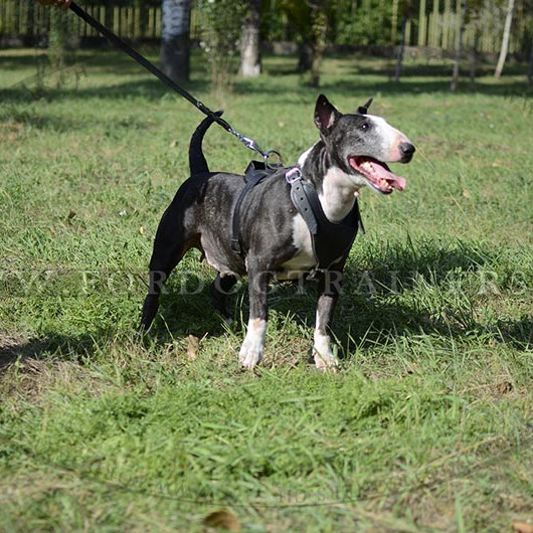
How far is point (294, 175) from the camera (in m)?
4.012
